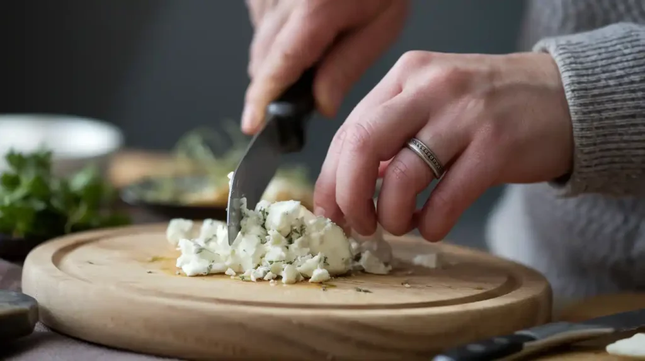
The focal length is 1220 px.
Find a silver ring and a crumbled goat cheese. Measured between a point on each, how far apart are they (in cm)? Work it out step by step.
Silver ring: pixel (426, 156), depth: about 60.9 cm
Crumbled goat cheese: pixel (273, 247), depth: about 61.6 cm
Offset across the image: about 8.9 cm
Depth offset = 61.6 - 60.9 = 0.7 cm
Straight-line distance = sqrt(offset across the image^2 + depth offset^2) = sqrt(8.9^2 + 0.7^2) = 8.9 cm
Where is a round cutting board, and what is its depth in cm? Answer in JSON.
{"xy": [278, 313], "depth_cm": 53.8}
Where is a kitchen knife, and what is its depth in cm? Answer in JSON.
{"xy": [270, 148], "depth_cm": 69.0}
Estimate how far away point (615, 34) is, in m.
0.64
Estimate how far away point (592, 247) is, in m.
0.80
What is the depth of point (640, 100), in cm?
62.5
